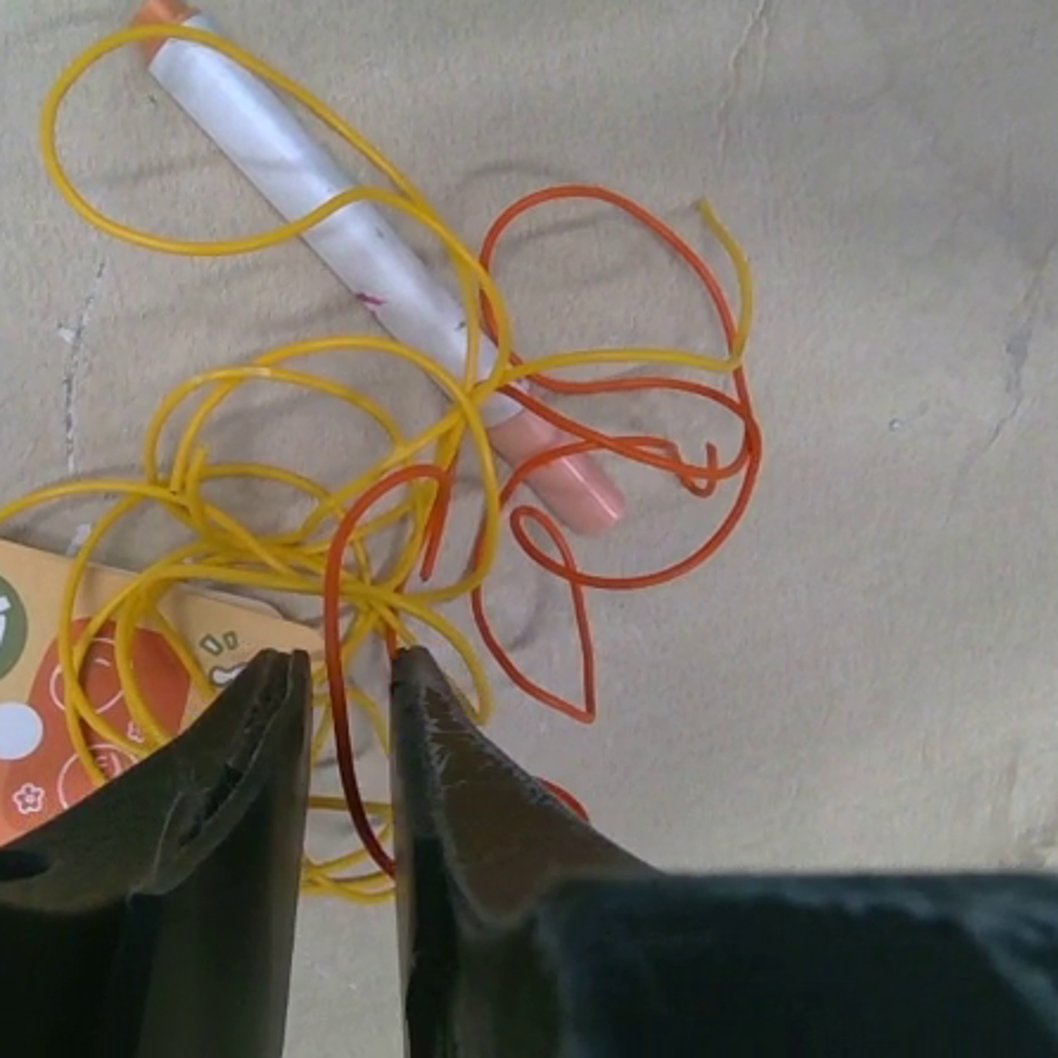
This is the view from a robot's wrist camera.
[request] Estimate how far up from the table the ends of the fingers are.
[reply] about 0.046 meters
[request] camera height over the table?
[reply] about 0.185 meters
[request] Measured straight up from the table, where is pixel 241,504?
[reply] about 0.000 meters
